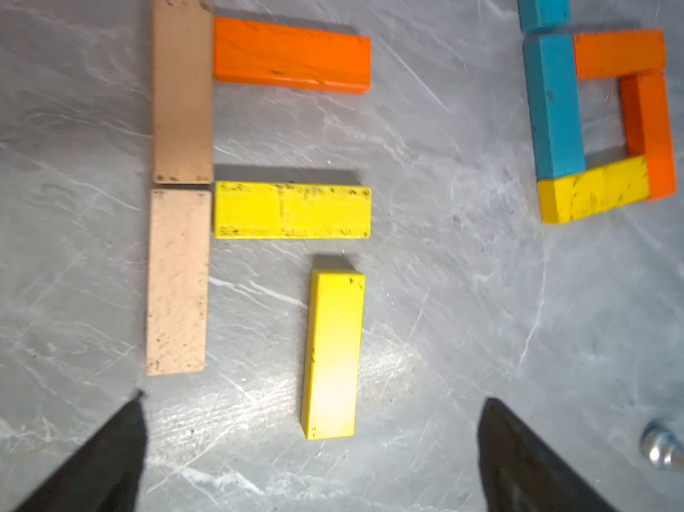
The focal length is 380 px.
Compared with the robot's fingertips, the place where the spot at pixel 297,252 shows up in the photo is higher.
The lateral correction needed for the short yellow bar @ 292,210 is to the left.
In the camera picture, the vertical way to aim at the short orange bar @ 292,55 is up.
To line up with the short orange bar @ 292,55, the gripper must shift left.
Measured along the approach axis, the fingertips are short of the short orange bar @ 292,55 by 15.8 cm.
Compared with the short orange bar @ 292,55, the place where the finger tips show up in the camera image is lower.
